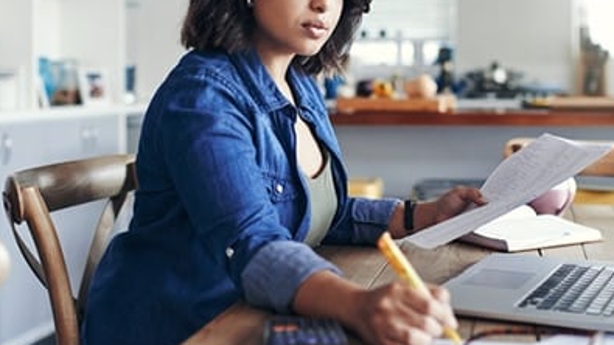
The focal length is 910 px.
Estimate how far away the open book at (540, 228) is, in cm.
140.8
